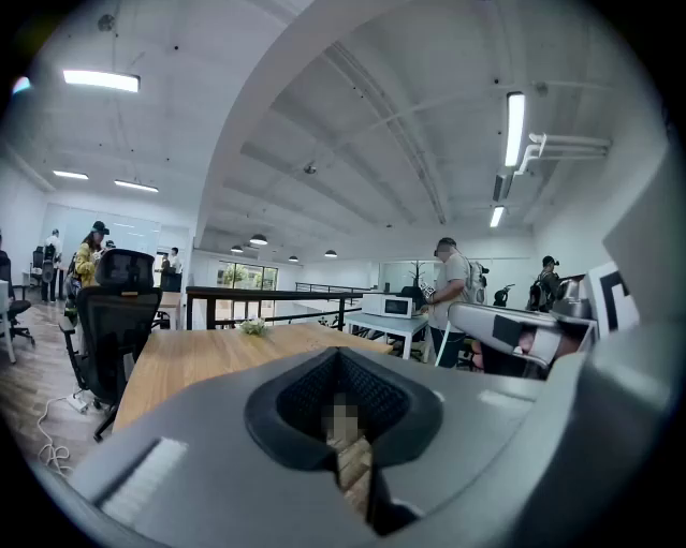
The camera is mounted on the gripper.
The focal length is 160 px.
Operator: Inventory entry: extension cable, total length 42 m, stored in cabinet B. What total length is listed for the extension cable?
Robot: The listed total length is 42 m.
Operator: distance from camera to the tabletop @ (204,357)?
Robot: From the look of it, the tabletop @ (204,357) is 0.52 metres from the camera.
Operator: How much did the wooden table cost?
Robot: I can't tell the table's price from a photo.
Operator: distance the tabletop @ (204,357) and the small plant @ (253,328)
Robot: The direct distance between the tabletop @ (204,357) and the small plant @ (253,328) works out to 0.40 metres.
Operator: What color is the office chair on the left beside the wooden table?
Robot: Black
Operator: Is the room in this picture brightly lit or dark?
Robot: It is brightly lit, with white ceiling lights and daylight coming through the windows.
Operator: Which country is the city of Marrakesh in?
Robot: Morocco
